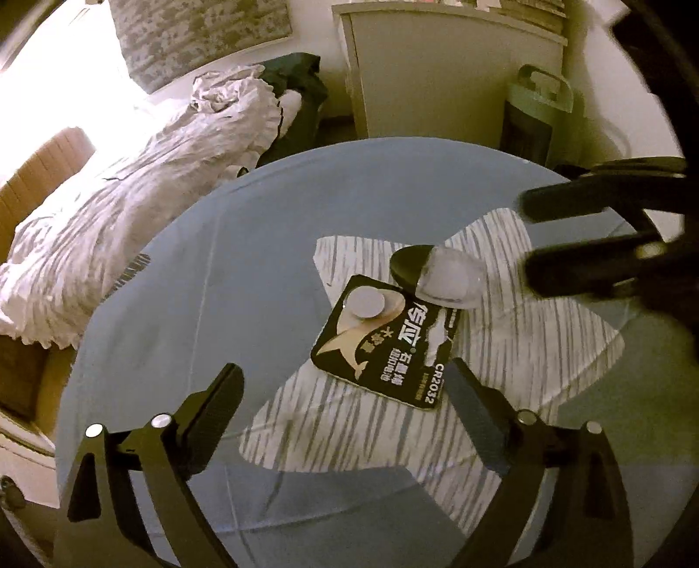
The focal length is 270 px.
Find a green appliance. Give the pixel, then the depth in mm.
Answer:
(538, 114), 337 mm

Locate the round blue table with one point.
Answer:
[219,280]

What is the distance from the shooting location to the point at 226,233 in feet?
0.63

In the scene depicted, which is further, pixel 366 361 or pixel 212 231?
pixel 212 231

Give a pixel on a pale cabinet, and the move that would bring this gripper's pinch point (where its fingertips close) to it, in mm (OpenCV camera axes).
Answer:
[437, 74], offset (215, -533, 305)

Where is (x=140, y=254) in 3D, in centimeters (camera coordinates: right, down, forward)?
(-18.9, -3.6, 19.8)

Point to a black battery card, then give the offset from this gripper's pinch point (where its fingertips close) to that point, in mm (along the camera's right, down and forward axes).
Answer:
(385, 350), offset (20, -8, -9)

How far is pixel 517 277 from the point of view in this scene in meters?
0.14

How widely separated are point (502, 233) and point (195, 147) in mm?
664

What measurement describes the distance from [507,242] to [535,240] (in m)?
0.03

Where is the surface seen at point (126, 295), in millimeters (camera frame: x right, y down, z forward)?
(-180, 2, 171)

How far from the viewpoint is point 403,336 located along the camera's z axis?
0.12m

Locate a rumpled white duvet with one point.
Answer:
(144, 175)

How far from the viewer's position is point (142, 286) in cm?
17.4

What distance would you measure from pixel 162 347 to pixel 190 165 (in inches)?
18.53

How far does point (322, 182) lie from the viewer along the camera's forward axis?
8.41 inches

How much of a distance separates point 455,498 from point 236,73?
1671 mm

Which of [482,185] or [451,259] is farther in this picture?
[482,185]

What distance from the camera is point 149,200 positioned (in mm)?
365

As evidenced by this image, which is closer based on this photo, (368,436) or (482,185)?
(368,436)

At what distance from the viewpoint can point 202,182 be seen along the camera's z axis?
1.449ft

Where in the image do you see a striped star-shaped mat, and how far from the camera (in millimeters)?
(538, 350), 112 millimeters

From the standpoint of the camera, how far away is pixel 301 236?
18.0 centimetres
